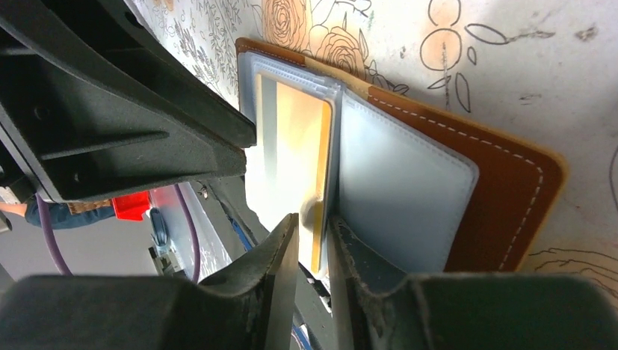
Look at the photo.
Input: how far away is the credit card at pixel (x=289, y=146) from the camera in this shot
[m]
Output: 0.148
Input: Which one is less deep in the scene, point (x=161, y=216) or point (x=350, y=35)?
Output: point (x=350, y=35)
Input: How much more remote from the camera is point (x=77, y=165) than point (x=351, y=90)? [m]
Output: 0.029
